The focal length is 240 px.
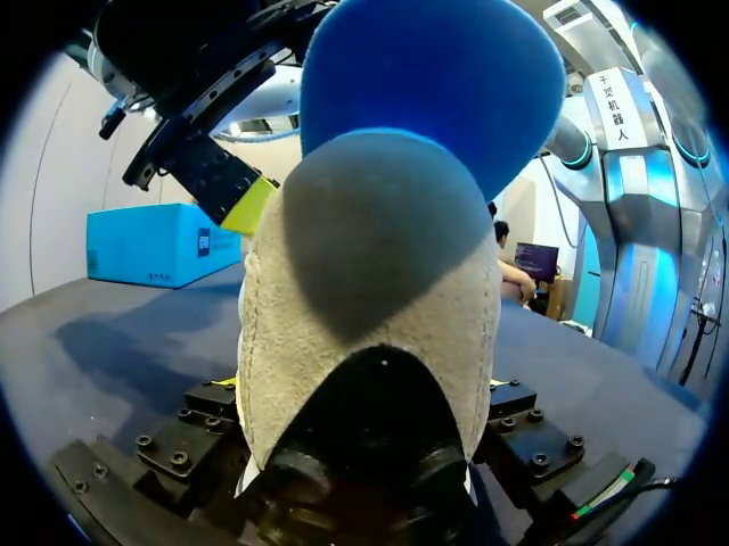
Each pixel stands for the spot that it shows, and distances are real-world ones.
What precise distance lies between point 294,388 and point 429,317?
35 millimetres

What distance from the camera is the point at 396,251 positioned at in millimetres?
50

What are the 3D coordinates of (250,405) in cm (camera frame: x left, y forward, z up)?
(2.9, 5.1, -3.3)

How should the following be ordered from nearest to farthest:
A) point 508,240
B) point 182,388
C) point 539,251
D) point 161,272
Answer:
point 182,388, point 161,272, point 539,251, point 508,240

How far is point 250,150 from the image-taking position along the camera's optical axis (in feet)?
7.158

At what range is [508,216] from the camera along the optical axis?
229.2 centimetres

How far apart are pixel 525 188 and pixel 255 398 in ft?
10.914

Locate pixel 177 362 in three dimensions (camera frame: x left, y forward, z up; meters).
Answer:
(0.144, 0.138, -0.065)

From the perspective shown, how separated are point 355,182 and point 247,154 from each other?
2.829 m

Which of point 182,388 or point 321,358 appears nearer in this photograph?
point 321,358

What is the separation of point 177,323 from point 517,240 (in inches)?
119.87

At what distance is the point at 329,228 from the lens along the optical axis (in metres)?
0.050

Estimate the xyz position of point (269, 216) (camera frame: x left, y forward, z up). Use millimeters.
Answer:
(21, 50, 14)

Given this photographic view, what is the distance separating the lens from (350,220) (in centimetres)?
5.0

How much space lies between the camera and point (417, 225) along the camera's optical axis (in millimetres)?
50

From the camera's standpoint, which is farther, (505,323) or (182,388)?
(505,323)

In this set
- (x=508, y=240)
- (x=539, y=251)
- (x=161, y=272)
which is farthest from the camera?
(x=508, y=240)

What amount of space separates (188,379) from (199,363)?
2.4cm

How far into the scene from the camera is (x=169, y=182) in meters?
1.727

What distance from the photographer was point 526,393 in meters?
0.070

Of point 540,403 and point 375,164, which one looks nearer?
point 375,164

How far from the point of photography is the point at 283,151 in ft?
7.171

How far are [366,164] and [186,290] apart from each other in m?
0.395
